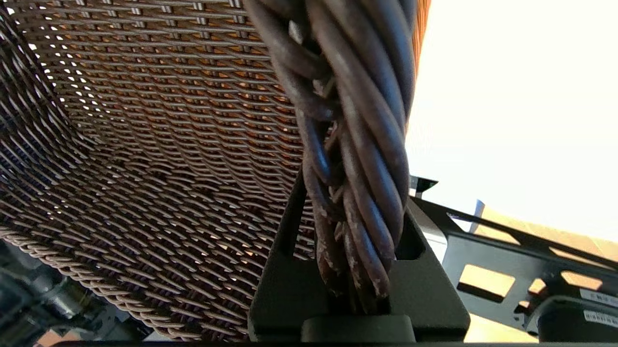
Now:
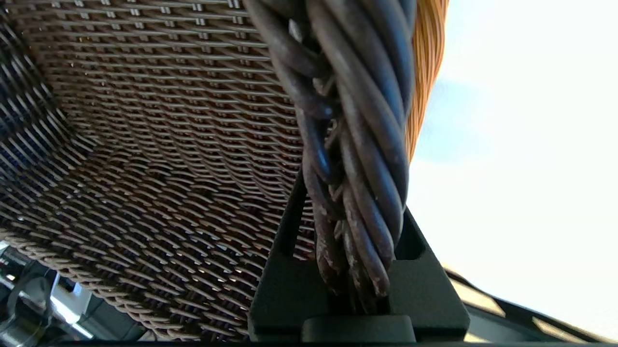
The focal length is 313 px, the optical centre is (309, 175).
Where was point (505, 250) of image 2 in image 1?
[519, 182]
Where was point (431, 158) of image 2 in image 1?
[448, 98]
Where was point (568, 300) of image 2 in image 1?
[579, 226]
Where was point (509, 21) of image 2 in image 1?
out of view
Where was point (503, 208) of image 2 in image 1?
[515, 140]
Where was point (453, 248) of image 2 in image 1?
[471, 187]
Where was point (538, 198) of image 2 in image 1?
[547, 125]
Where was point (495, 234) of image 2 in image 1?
[509, 167]
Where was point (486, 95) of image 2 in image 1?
[496, 31]
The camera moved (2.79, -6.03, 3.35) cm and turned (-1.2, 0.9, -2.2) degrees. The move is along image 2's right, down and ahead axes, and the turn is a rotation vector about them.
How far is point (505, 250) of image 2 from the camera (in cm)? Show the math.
In image 1: (519, 182)
Lens distortion: small
With the camera's turn undone = (519, 182) rotated by (1.2, -0.9, 2.2) degrees = (512, 183)
Parallax in y = 183 − 250 = -67 px
Pixels from centre = 183 − 175 = 8 px
Depth = (focal length × move down − pixels from centre × move ahead) ÷ parallax = (313 × (-6.03) − 8 × 3.35) ÷ (-67) = (-1887.39 − 26.8) ÷ (-67) = -1914.19 ÷ (-67) = 28.6 cm
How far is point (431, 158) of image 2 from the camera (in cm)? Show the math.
In image 1: (448, 98)
Lens distortion: small
With the camera's turn undone = (448, 98) rotated by (1.2, -0.9, 2.2) degrees = (446, 97)
Parallax in y = 97 − 158 = -61 px
Pixels from centre = 97 − 175 = -78 px
Depth = (focal length × move down − pixels from centre × move ahead) ÷ parallax = (313 × (-6.03) − (-78) × 3.35) ÷ (-61) = (-1887.39 − (-261.3)) ÷ (-61) = -1626.09 ÷ (-61) = 26.7 cm
